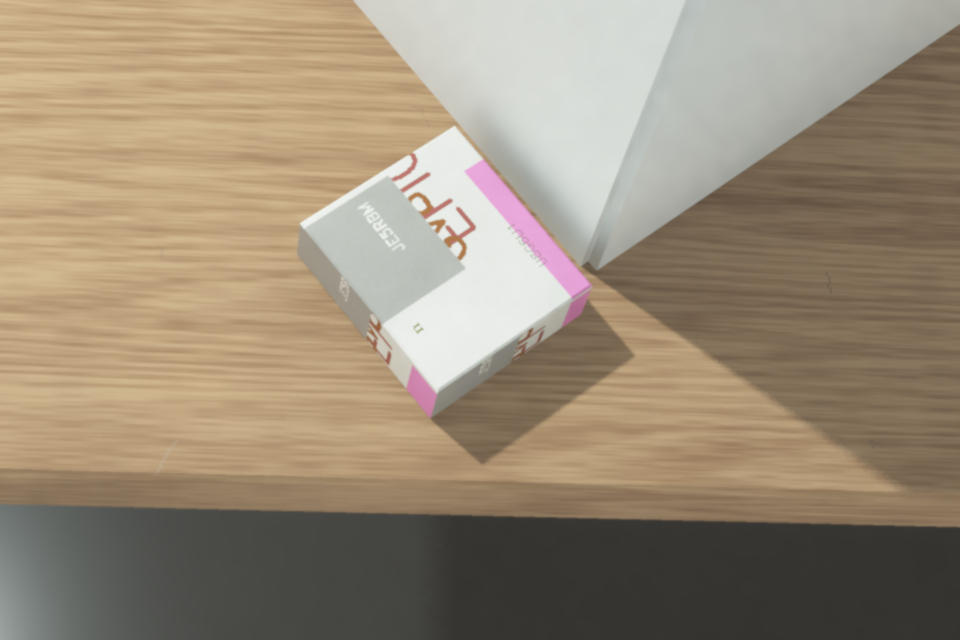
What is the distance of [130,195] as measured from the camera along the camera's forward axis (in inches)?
26.45

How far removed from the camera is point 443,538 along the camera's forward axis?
1464 mm

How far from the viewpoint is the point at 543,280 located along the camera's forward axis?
0.652 m

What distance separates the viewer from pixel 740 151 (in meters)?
0.683

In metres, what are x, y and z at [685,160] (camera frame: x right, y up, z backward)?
(0.066, 0.052, -0.646)

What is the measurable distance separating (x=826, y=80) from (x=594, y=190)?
0.327 ft

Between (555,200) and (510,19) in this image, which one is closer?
(510,19)

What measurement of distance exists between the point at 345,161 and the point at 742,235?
14.0 cm

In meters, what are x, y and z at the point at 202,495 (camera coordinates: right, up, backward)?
(-0.090, -0.057, -0.647)

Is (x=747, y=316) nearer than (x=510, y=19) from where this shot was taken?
No

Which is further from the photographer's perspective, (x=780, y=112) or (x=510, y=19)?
(x=780, y=112)

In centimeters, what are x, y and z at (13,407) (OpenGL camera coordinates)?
(-14.8, -2.8, -63.5)

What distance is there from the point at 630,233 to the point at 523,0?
0.100m

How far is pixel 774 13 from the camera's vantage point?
0.583m

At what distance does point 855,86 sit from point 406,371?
0.201 meters

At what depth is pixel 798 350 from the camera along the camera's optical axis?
68.0 cm

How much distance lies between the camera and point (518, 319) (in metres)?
0.645

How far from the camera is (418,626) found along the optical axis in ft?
4.704

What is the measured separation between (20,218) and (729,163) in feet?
0.787

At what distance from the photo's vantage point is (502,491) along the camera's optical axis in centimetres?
64.9

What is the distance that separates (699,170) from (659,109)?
83 mm
